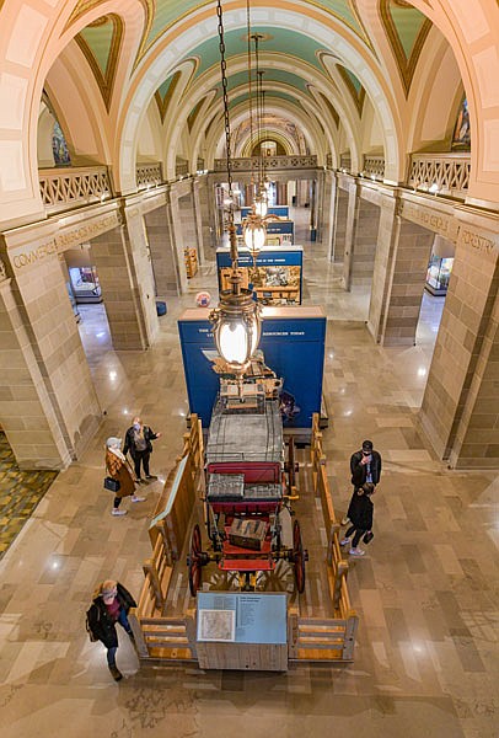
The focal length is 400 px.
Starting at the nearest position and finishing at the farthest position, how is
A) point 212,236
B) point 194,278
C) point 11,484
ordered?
point 11,484, point 194,278, point 212,236

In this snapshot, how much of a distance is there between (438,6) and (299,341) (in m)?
5.29

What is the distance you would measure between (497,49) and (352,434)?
6358 mm

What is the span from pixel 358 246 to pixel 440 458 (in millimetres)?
10915

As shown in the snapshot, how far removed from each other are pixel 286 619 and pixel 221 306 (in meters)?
3.24

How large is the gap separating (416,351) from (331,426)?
4780mm

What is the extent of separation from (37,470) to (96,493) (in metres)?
1.50

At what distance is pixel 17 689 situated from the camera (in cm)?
447

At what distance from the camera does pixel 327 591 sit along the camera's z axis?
532 centimetres

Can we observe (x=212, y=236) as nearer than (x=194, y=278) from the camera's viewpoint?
No

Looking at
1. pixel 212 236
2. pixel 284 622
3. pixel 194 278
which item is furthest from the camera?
pixel 212 236

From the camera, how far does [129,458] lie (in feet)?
26.5

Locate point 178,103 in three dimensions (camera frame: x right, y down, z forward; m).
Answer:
(-2.52, -9.45, 14.32)

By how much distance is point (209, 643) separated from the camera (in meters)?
4.16

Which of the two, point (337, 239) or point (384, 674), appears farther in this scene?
point (337, 239)

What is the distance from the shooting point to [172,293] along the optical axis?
17219 millimetres

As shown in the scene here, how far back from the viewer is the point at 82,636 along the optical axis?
495 centimetres

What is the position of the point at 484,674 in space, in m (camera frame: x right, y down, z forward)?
(2.59, 3.37, 4.42)

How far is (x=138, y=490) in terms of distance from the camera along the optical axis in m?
7.17

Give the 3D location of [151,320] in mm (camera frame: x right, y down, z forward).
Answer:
(-3181, -1580, 13062)

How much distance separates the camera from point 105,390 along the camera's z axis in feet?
34.0

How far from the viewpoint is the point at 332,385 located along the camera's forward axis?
33.0ft
